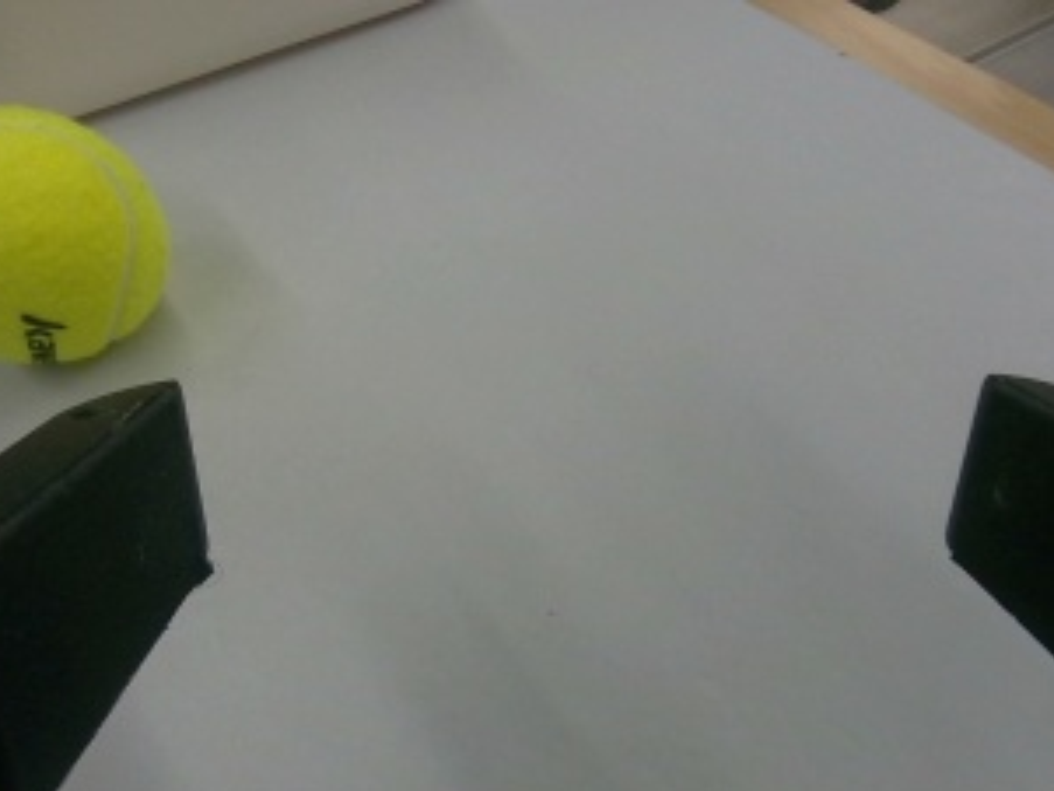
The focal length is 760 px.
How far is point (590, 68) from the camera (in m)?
0.340
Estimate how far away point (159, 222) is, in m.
0.209
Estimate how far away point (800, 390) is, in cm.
23.5
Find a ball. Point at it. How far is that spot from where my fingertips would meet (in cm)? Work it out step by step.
Where the fingertips would meet: pixel (580, 478), depth ≈ 11.2 cm
Ball: pixel (22, 232), depth ≈ 17.7 cm
Forward = object depth - fingertip depth = 17.7 - 11.2 = 6.5 cm
Right of the fingertips ≈ -12.5 cm
Down from the fingertips ≈ -5.3 cm
Distance = √(forward² + right² + down²) = √(6.5² + (-12.5)² + (-5.3)²) = 15.1 cm
